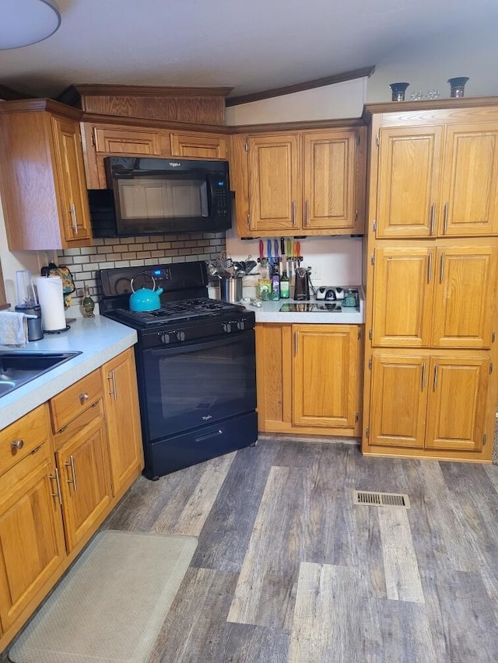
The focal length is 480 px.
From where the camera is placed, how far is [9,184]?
2549 millimetres

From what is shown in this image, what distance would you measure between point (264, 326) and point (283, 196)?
901 millimetres

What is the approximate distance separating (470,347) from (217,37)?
218 centimetres

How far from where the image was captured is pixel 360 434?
3244 mm

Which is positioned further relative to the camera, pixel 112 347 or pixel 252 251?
pixel 252 251

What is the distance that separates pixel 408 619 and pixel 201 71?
2894 mm

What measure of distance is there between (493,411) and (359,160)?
1789mm

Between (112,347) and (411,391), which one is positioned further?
(411,391)

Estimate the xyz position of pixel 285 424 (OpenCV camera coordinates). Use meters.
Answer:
(0.25, 0.65, 3.33)

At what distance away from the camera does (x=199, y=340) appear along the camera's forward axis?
2855mm

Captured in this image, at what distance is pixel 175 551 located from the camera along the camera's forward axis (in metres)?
2.26

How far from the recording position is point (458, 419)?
2.96 m

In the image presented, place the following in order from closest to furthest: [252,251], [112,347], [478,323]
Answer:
[112,347] → [478,323] → [252,251]

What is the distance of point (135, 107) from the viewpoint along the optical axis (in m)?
2.94

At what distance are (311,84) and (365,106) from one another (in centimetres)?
72

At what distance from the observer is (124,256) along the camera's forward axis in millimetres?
3250

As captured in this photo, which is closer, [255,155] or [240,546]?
[240,546]

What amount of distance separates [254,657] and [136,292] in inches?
83.4

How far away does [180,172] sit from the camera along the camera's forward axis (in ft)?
9.77

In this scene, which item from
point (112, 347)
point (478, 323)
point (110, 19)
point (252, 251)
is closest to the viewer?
point (110, 19)

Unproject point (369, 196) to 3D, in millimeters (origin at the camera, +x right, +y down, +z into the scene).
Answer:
(705, -794, 2807)

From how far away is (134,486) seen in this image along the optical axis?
2.81 m

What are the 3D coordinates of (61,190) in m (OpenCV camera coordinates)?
(-1.00, -0.75, 2.56)
